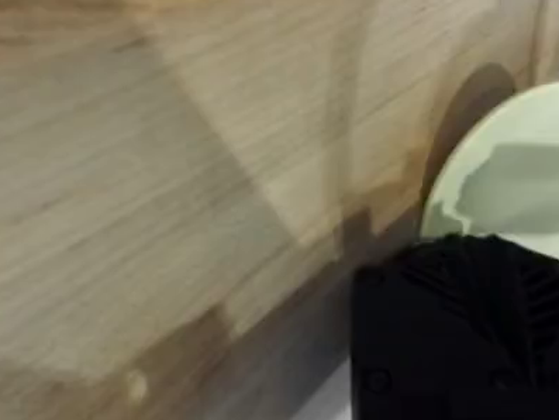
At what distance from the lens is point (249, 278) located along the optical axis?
131mm

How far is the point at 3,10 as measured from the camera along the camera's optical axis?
8.1 centimetres

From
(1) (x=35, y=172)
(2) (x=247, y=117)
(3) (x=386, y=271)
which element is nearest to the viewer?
(1) (x=35, y=172)

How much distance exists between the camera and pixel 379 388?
4.91 inches

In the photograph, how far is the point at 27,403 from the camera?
0.320 ft

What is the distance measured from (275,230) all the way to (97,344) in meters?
0.049

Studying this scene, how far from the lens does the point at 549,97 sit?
0.177 meters

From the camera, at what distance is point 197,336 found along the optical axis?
123 mm

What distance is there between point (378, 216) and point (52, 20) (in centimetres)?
11.2

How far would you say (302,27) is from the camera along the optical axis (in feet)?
0.409

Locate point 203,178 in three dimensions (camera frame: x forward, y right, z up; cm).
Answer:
(11.4, -1.6, 0.7)

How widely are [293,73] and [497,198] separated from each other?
10.5cm

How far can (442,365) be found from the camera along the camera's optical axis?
0.126m

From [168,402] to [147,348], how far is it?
0.65 inches

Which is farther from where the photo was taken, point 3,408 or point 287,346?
point 287,346

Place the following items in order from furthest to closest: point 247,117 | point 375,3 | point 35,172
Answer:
point 375,3 → point 247,117 → point 35,172

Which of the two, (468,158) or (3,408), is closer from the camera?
(3,408)

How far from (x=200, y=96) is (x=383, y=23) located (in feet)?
0.224

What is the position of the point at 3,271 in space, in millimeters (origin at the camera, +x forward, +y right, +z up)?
(89, -45, -10)

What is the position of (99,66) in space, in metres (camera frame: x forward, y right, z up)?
(0.093, -0.031, 0.025)

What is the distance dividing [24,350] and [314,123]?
0.082 m

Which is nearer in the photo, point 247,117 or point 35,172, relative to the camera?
point 35,172

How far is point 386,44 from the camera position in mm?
151
